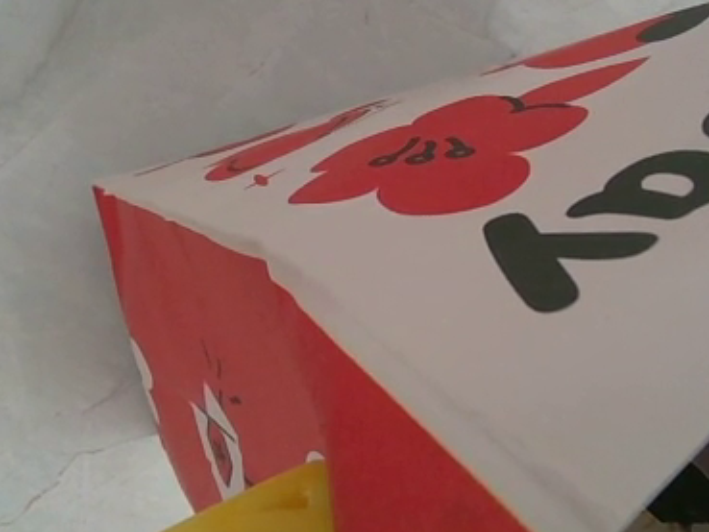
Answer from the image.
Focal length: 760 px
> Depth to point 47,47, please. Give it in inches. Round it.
Around 12 in.
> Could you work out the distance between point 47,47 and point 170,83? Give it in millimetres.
Around 49 mm.
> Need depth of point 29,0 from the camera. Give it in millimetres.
Around 290 mm.
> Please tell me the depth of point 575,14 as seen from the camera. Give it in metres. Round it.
Around 0.37 m.
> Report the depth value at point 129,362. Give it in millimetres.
Around 306 mm.
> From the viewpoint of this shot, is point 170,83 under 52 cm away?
Yes.
